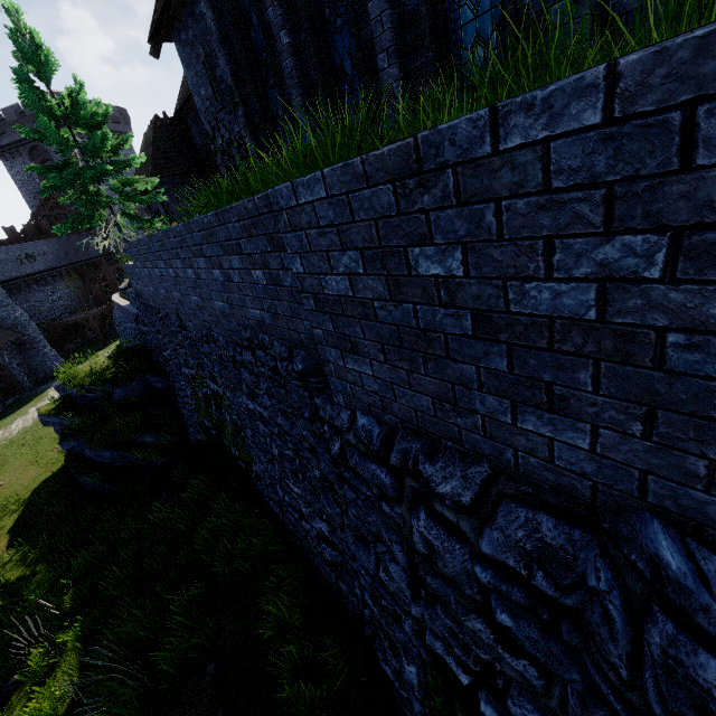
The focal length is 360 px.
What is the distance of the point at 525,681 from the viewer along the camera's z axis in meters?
2.68

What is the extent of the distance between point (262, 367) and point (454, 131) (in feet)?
14.5

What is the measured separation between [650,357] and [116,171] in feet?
62.8

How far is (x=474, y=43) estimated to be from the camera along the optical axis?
5.59 metres

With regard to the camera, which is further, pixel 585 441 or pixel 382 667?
pixel 382 667

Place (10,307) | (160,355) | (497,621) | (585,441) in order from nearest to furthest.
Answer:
(585,441), (497,621), (160,355), (10,307)

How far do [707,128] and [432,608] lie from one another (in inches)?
155

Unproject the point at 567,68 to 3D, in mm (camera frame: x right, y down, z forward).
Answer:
(1349, -1860, 2303)

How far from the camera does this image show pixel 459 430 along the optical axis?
2623 mm

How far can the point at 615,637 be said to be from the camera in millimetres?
1808

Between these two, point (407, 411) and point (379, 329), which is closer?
point (379, 329)

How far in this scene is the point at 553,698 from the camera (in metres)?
2.50

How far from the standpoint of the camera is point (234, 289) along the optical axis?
5211mm

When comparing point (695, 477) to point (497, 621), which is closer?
point (695, 477)

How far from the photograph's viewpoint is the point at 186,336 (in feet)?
30.3

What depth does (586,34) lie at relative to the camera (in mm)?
4297

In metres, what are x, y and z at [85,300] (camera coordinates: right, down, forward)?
(-27.68, -5.85, 36.38)

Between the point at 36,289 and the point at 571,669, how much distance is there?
4470cm

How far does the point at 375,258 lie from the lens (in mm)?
2477

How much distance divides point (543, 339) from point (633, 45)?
6.82 feet

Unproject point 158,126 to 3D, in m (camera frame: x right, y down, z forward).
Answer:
(-11.69, -13.52, 20.95)

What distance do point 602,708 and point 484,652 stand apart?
1110 mm

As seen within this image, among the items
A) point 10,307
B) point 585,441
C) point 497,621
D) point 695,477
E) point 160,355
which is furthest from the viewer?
point 10,307
